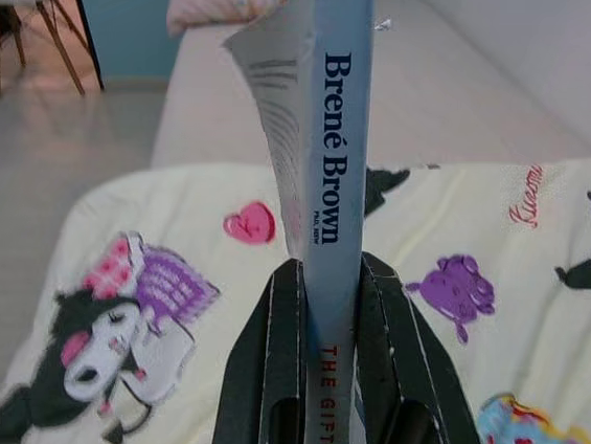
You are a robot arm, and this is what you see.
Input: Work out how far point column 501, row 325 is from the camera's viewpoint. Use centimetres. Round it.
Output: 47 centimetres
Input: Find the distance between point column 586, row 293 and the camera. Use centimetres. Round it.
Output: 51 centimetres
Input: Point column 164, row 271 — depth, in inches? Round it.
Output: 20 inches
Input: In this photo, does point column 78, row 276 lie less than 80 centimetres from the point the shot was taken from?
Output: yes
